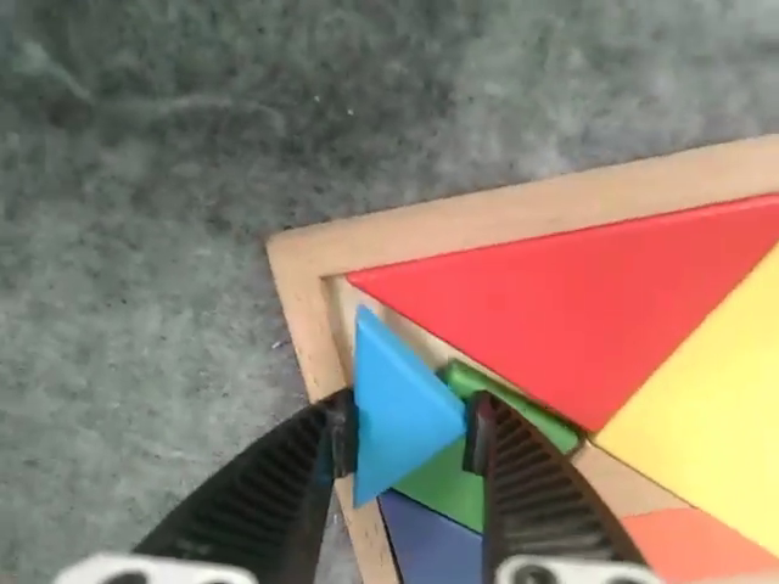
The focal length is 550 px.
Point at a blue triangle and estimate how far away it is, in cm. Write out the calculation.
Location: (412, 416)
Edge pixels: (356, 406), (463, 407)
Size in pixels = sqrt((463 - 356)**2 + (407 - 406)**2) = 107 px
Real size ~ 2.2 cm
Distance = focal length * real size / size in pixels = 550 * 2.2 / 107 = 11.3 cm
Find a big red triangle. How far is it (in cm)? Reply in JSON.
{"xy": [572, 315], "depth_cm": 11.9}
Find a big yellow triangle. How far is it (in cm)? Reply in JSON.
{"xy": [696, 431], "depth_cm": 13.3}
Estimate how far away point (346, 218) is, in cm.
11.5
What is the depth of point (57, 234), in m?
0.12
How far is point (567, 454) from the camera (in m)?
0.14
